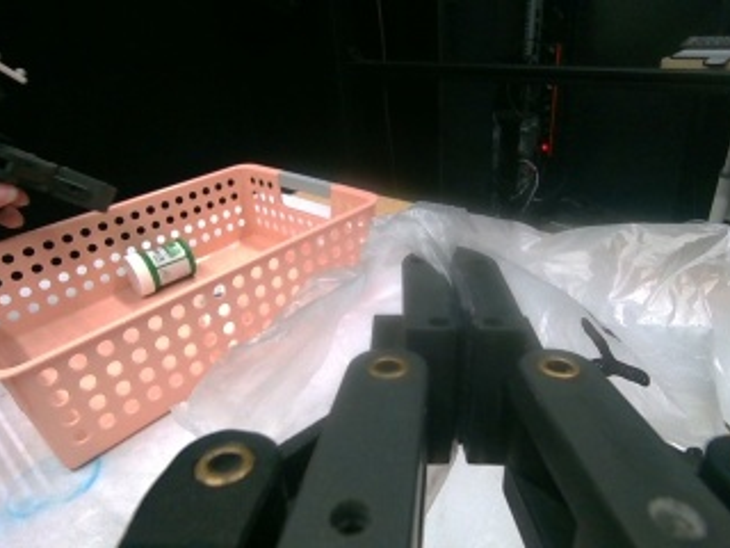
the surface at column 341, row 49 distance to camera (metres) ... 1.41
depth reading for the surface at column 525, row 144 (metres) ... 1.96
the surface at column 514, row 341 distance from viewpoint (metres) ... 0.08
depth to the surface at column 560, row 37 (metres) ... 1.75
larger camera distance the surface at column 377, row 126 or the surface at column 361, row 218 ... surface at column 377, row 126
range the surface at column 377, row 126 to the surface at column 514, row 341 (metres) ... 1.54
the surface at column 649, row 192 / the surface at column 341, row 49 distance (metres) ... 1.17
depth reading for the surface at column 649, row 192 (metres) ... 1.69
